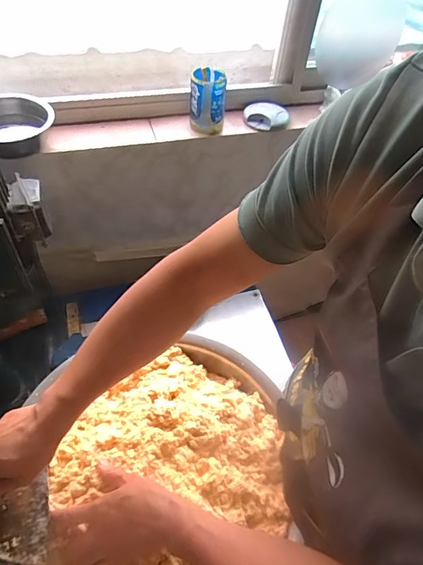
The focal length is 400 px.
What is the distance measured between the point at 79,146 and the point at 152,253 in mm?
393

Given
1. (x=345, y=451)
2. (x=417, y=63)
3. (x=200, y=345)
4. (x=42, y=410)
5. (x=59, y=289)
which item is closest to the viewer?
(x=417, y=63)

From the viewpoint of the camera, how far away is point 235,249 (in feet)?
1.41

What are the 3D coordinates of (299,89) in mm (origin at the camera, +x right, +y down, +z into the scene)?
(241, -527, 1101)

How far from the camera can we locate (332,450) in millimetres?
367

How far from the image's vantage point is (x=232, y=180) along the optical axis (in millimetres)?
1126

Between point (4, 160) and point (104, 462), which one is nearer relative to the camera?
point (104, 462)

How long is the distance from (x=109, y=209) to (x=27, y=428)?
2.301ft

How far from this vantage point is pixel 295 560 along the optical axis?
39.1 centimetres

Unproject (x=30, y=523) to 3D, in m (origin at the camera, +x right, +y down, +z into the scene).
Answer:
(-0.235, 0.312, 0.528)

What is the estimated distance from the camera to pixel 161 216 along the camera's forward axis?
1.15 meters

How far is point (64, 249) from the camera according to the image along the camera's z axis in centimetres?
110.2

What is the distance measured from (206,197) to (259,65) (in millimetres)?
370

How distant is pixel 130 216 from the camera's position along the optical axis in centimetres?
111.4

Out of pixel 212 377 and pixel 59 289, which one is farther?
pixel 59 289

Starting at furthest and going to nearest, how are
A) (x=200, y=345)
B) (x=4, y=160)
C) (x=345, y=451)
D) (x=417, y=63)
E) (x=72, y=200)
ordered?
(x=72, y=200)
(x=4, y=160)
(x=200, y=345)
(x=345, y=451)
(x=417, y=63)

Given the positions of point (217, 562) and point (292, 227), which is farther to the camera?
point (217, 562)

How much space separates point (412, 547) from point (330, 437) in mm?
111

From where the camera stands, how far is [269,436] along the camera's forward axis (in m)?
0.63

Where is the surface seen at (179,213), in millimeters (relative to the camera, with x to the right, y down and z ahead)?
(-93, -198, 1160)

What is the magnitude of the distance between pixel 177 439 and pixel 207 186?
2.374 feet

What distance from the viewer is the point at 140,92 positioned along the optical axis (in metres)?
1.04

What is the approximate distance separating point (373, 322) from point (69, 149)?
2.719 feet
